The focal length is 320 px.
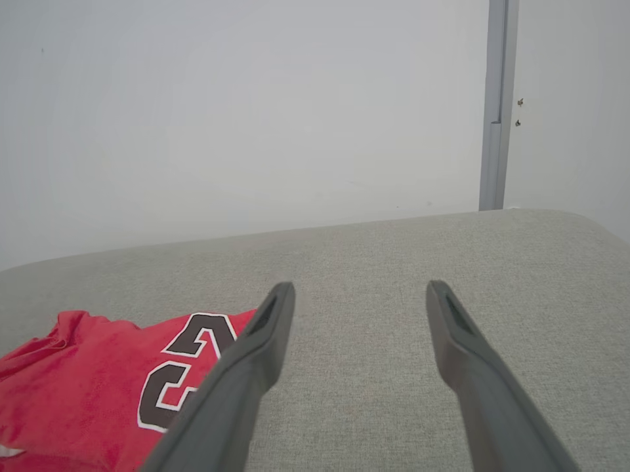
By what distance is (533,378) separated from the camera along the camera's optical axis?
219mm

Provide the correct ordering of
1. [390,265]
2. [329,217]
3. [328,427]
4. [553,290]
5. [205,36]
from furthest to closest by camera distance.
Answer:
[329,217] > [205,36] > [390,265] > [553,290] > [328,427]

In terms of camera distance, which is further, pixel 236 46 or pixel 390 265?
pixel 236 46

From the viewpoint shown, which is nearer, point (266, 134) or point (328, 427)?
point (328, 427)

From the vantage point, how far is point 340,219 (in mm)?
696

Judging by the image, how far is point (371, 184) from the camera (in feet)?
2.138

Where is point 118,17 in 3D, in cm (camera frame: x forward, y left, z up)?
(56.9, 33.1, 36.9)

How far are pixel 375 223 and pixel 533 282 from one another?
233 millimetres

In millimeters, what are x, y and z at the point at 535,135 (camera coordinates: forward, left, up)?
(600, -440, 203)

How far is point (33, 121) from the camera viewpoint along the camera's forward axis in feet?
2.242

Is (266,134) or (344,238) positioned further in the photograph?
(266,134)

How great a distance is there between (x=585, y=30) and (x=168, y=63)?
0.743 metres

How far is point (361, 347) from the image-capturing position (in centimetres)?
27.7

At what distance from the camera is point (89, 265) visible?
1.903 ft

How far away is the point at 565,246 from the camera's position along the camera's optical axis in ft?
1.145

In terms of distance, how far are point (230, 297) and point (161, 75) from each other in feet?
1.517

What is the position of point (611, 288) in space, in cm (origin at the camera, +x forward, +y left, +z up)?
(27.8, -28.7, -5.1)

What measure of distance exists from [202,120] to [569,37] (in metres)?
0.688

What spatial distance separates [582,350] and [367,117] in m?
0.491

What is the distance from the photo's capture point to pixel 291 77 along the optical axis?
1.895ft

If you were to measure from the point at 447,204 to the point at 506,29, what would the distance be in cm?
32.1

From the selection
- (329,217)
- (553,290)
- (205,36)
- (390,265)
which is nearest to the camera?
(553,290)

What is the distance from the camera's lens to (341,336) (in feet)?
0.956
